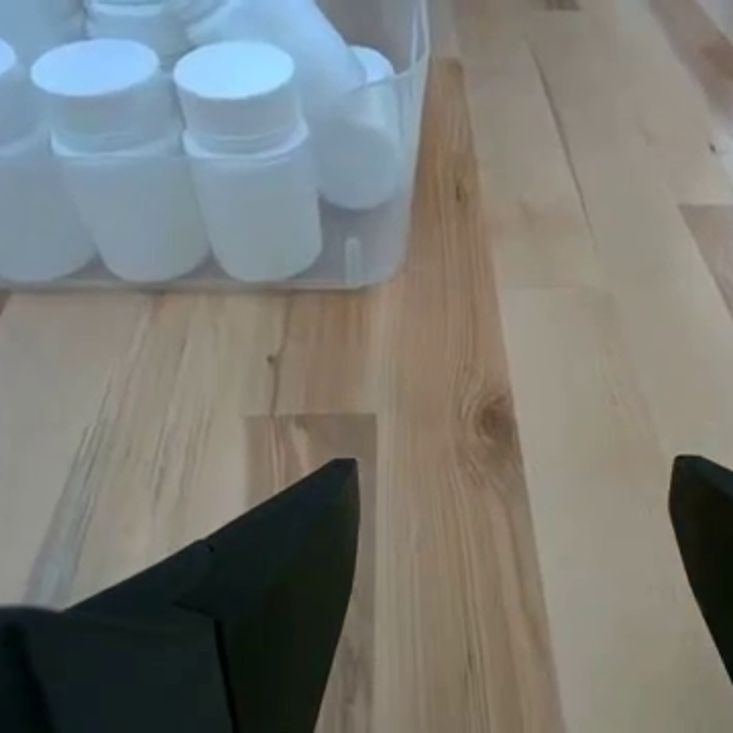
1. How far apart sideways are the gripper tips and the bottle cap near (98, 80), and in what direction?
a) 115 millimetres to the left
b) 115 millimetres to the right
a
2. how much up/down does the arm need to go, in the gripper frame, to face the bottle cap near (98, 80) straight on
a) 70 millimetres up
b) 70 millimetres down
a
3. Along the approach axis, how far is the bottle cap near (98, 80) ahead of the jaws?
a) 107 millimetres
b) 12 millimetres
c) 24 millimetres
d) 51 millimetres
a
